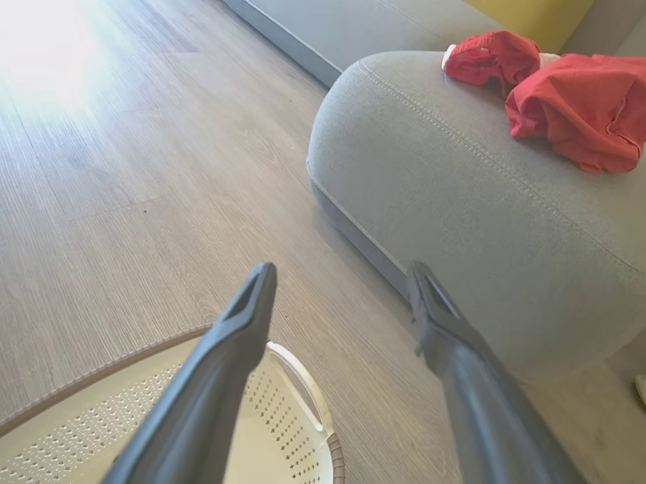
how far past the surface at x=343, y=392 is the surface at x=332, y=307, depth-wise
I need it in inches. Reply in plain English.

The offset in depth of the surface at x=332, y=307 relative to the surface at x=343, y=392 is 3.7 inches.

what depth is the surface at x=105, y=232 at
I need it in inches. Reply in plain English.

Along the camera's viewing axis, the surface at x=105, y=232 is 23.7 inches out.

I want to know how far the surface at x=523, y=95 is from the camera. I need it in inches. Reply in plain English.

In this image, the depth of the surface at x=523, y=95 is roughly 13.8 inches.

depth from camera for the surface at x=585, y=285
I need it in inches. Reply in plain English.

The surface at x=585, y=285 is at a depth of 14.0 inches.

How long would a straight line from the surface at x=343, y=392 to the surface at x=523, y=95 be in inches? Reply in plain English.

The distance separating the surface at x=343, y=392 and the surface at x=523, y=95 is roughly 18.8 inches.

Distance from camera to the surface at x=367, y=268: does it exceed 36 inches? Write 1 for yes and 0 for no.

0

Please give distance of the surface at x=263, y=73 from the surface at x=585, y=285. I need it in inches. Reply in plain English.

The estimated distance from the surface at x=585, y=285 to the surface at x=263, y=73 is 44.5 inches.

